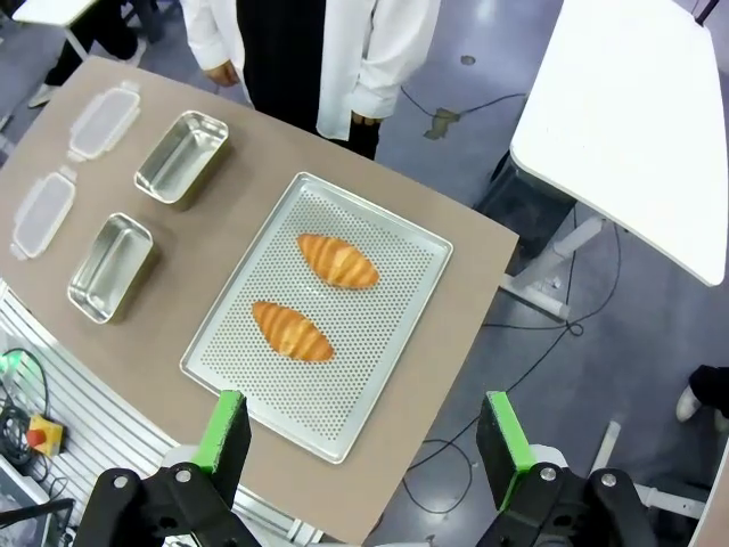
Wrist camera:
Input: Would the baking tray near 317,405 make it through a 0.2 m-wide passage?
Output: no
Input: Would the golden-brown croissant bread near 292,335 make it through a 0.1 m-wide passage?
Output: yes
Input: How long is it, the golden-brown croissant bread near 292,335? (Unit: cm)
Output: 13.0 cm
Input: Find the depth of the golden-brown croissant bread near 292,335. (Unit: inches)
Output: 23.9 in
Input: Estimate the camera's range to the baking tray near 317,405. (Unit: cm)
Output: 62.5 cm
